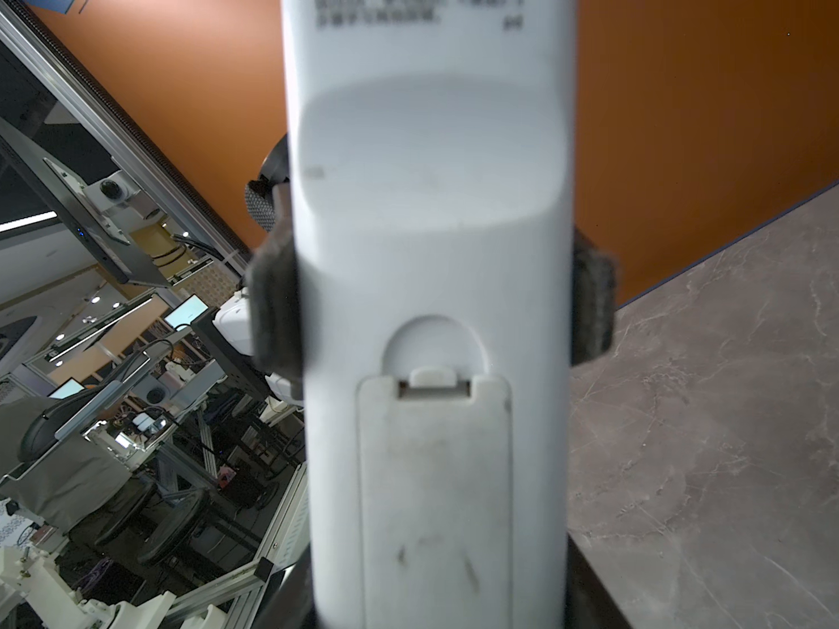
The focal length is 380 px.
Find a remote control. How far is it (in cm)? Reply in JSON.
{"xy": [431, 177], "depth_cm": 6.1}
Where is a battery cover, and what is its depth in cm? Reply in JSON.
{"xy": [434, 500], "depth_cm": 6.4}
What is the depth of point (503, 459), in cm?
6.4
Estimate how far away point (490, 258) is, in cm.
6.2
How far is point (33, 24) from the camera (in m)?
0.51
